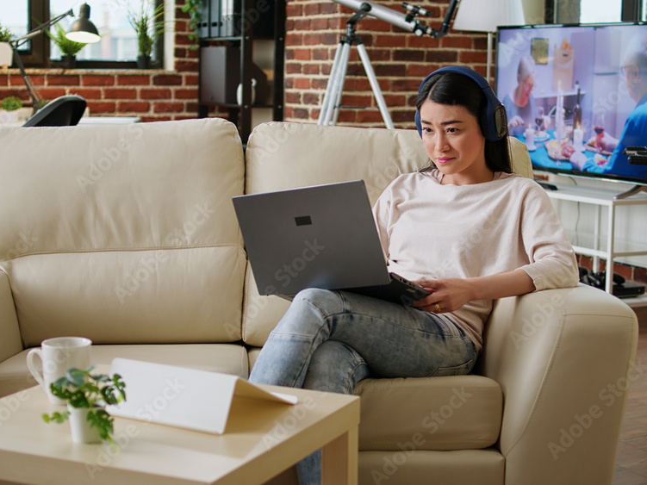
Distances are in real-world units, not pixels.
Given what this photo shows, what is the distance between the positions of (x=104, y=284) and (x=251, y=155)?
486 mm

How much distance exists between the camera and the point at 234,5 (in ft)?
15.4

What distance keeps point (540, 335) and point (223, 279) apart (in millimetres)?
815

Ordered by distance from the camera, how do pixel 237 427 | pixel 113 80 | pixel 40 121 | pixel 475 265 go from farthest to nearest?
pixel 113 80, pixel 40 121, pixel 475 265, pixel 237 427

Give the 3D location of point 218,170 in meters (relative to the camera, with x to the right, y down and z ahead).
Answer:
(-0.26, -0.18, 2.14)

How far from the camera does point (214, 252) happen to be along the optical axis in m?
2.10

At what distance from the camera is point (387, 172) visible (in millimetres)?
2144

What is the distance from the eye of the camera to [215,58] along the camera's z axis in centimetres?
509

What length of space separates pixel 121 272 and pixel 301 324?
67cm

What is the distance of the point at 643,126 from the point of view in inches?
134

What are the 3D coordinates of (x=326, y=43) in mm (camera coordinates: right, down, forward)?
(17, -967, 4166)

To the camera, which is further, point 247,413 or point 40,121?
point 40,121

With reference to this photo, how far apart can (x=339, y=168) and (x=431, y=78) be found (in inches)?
13.7

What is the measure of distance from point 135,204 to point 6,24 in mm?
3583

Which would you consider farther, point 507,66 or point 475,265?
point 507,66

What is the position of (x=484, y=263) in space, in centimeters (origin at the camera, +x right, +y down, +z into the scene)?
(35, 4, 185)

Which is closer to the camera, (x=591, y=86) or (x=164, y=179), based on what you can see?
(x=164, y=179)

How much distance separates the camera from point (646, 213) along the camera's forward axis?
12.6 feet

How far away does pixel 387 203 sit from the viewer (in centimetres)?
203

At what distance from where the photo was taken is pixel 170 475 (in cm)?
107

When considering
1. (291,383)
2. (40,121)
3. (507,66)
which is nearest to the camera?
(291,383)

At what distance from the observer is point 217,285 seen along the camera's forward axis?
2.07 metres

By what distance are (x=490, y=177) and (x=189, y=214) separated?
2.41 ft
